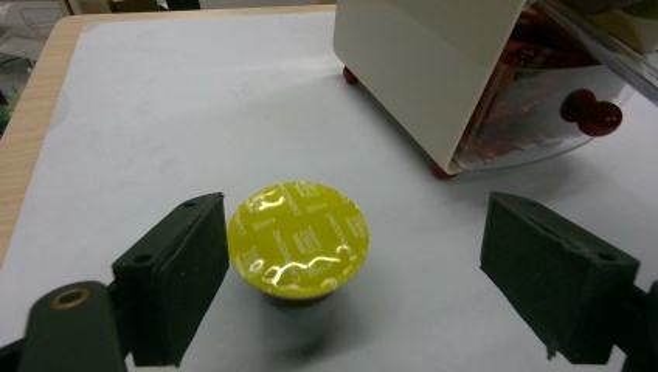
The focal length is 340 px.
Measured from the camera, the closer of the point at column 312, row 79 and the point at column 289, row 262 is the point at column 289, row 262.
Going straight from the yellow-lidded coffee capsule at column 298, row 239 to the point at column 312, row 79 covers 19.2 centimetres.
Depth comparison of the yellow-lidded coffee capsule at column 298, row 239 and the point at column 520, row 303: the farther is the yellow-lidded coffee capsule at column 298, row 239.
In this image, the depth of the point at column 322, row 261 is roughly 12.0 centimetres.
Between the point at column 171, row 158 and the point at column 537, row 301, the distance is 19.6 centimetres.
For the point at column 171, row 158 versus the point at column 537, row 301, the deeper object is the point at column 171, row 158.
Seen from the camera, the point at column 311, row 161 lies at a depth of 21.0 centimetres.
